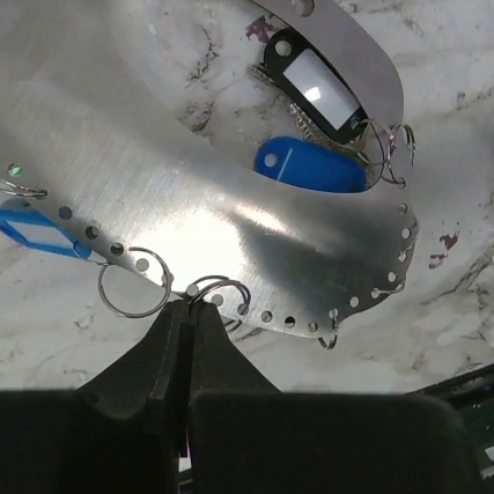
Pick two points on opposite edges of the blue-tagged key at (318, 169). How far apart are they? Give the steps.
Real span ≈ 4.4 cm
Edge pixels: (258, 152), (364, 182)
Span in pixels = √((364 − 258)² + (182 − 152)²) = 110 px
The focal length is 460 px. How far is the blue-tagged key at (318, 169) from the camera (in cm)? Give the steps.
Depth = focal length × real span / span in pixels = 460 × 4.4 / 110 = 18.4 cm
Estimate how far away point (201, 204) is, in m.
0.150
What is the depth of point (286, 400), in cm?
3.3
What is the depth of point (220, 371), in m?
0.086
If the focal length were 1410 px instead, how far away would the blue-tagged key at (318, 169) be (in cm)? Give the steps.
Depth = focal length × real span / span in pixels = 1410 × 4.4 / 110 = 56.4 cm
